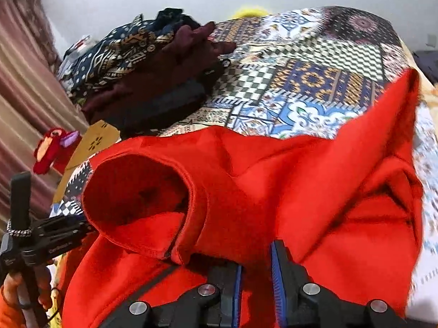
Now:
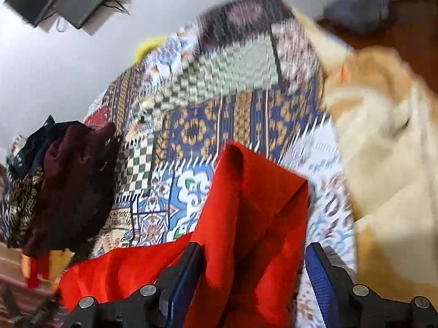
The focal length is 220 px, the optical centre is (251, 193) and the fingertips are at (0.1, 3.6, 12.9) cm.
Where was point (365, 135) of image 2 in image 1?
out of view
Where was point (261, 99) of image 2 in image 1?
[370, 83]
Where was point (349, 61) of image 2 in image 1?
out of view
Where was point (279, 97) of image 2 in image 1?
[382, 89]
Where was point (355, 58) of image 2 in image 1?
out of view
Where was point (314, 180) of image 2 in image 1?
[417, 127]
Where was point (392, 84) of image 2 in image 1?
out of view
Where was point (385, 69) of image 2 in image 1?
out of view
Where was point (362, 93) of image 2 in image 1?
out of view
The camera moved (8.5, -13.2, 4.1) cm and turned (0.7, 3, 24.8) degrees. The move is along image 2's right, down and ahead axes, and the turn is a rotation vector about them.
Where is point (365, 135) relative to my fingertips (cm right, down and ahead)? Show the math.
Same point in image 1: out of view, so can't triangulate
Depth by eye ≈ 14.5 cm
Right of the camera ≈ 8.5 cm
Down from the camera ≈ -4.3 cm
Offset = (right, down, depth) - fingertips = (8.5, -4.3, 14.5) - (0.1, 3.6, 12.9) = (8.4, -7.9, 1.6) cm
Is that point where the fingertips would close? no
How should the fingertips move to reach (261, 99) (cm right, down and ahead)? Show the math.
Same point in image 1: (370, 83)
Lens distortion: too large to triangulate
Depth by eye ≈ 30.0 cm
Right of the camera ≈ 1.5 cm
Down from the camera ≈ -13.8 cm
Offset = (right, down, depth) - fingertips = (1.5, -13.8, 30.0) - (0.1, 3.6, 12.9) = (1.4, -17.4, 17.1) cm
Is that point where the fingertips would close? no
